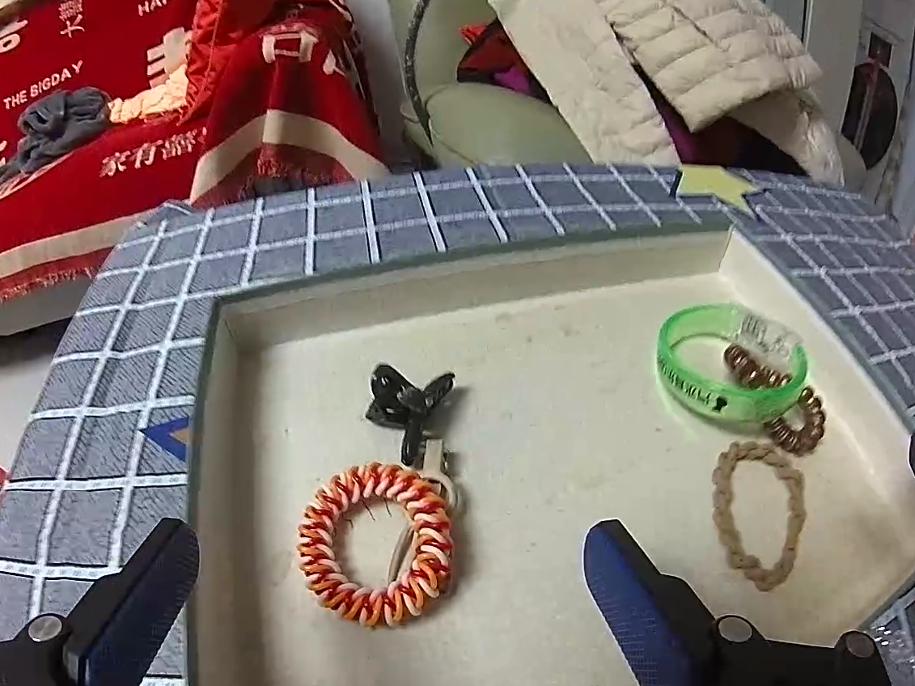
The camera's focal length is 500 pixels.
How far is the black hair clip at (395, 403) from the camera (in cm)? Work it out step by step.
Physical size ~ 2.3 cm
Edges: (372, 392), (428, 419)
Apparent size = sqrt((428 - 372)**2 + (419 - 392)**2) = 62 px
Distance from the camera = focal length * physical size / apparent size = 500 * 2.3 / 62 = 18.5 cm
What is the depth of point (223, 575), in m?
0.149
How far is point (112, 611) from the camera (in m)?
0.072
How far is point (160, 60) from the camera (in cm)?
105.1
